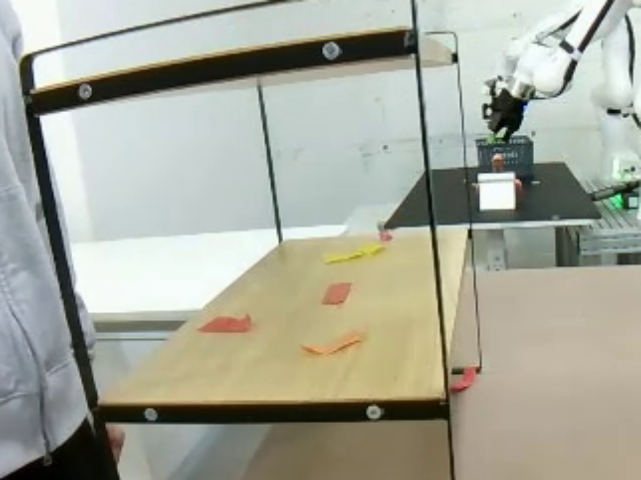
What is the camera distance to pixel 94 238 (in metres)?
2.032

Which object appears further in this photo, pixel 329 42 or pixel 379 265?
pixel 379 265

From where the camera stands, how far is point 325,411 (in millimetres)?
365

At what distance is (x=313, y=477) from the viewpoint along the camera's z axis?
0.594 meters

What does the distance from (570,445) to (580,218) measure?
1.341m

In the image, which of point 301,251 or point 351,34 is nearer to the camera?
point 351,34

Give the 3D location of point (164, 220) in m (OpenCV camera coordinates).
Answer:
(-0.533, -0.072, 2.434)

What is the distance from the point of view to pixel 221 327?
0.500 m

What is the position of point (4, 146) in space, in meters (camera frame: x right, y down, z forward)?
(-0.296, -0.092, 0.635)

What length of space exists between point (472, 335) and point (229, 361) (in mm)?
490

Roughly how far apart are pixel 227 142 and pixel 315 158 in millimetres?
636

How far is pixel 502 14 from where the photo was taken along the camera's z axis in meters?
3.167

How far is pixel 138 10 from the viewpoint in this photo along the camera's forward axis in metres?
2.340

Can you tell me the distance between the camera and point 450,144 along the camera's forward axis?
11.100ft

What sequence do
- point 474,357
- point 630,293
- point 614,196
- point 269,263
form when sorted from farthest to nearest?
point 614,196
point 630,293
point 474,357
point 269,263

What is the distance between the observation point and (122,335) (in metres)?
1.211

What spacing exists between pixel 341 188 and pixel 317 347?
3.123m

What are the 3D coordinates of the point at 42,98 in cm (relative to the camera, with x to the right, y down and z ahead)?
(-13.9, -7.3, 34.2)

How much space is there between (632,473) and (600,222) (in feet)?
4.594

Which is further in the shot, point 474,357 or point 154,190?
point 154,190

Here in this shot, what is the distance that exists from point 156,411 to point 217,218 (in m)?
2.502

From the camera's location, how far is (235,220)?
303.5 centimetres

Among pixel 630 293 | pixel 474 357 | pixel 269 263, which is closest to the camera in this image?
pixel 269 263
